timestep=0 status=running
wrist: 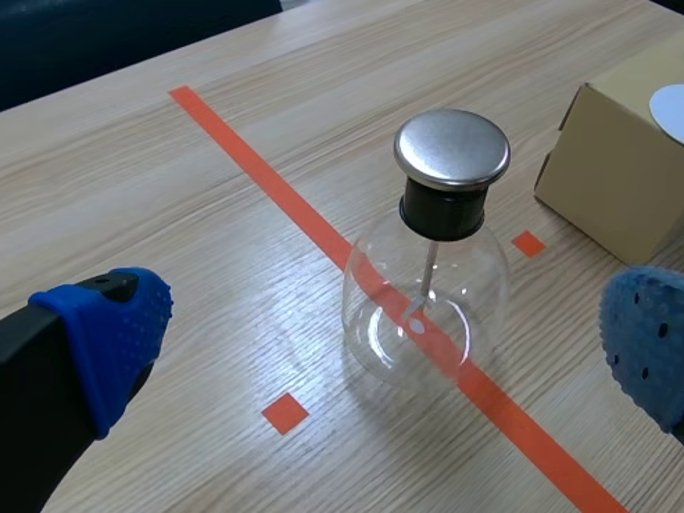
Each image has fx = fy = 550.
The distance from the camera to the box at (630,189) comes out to 36.2 cm.
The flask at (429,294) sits 28.1 cm from the camera.
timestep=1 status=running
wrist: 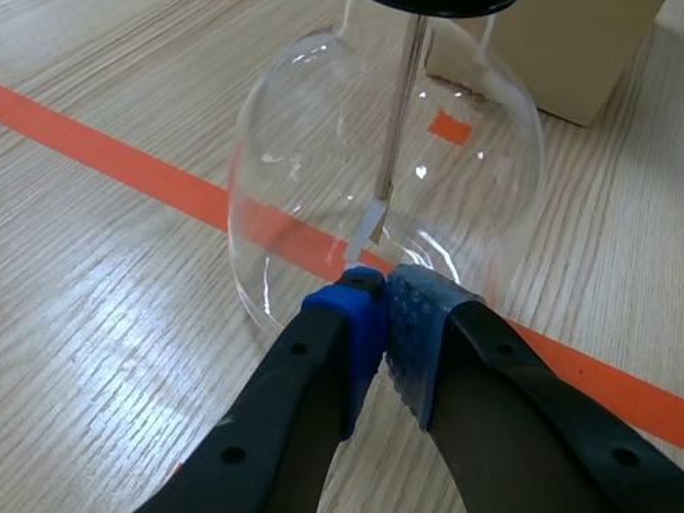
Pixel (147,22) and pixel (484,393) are 30.7 cm apart.
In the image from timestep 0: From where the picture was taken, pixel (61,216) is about 40.9 cm away.
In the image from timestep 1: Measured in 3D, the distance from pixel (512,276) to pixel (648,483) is 16.4 cm.
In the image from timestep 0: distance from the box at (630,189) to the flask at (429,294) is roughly 18.0 cm
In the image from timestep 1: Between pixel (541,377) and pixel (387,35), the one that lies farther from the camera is pixel (387,35).
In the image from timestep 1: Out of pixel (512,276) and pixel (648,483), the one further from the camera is pixel (512,276).
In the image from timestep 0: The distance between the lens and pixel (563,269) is 39.0 cm.
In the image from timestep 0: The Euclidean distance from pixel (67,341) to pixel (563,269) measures 36.8 cm.
